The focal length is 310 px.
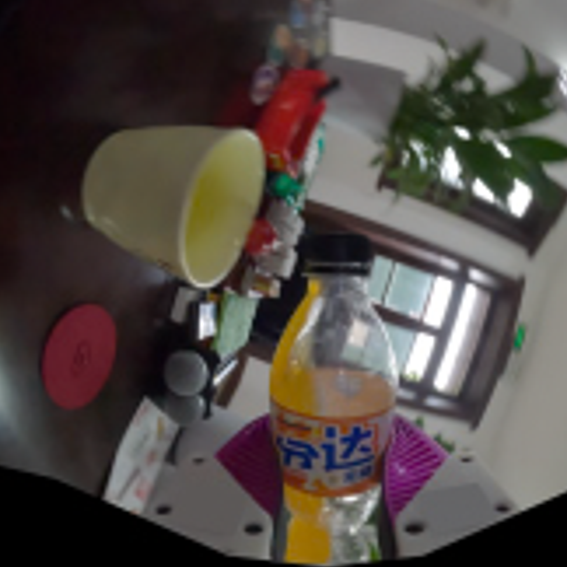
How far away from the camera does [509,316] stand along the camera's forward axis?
3.13 m

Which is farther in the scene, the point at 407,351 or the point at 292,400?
the point at 407,351

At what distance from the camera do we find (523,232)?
121.98 inches

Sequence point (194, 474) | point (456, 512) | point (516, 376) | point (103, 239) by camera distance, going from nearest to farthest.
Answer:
point (456, 512) < point (194, 474) < point (103, 239) < point (516, 376)

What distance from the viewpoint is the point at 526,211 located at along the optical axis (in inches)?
117.90

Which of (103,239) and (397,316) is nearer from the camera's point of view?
(103,239)

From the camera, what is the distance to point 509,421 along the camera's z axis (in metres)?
2.77

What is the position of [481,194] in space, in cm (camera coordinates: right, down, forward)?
(251.3, -119.1, 323.6)

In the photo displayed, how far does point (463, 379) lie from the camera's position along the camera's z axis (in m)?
3.60

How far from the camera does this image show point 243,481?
0.08 m

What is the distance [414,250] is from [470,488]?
12.983 feet

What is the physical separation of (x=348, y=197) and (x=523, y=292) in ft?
8.80

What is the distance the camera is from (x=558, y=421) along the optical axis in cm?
180.1

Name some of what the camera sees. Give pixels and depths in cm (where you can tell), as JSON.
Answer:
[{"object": "green plant", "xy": [467, 131]}, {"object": "yellow-green cup", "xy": [180, 201]}, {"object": "orange soda bottle", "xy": [334, 407], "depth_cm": 9.2}]

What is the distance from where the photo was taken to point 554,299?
259.8cm

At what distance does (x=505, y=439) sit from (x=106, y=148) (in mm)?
4282

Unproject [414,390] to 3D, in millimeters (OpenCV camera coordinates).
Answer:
(1736, 1454, 3682)

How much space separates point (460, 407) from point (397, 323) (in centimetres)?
150.9
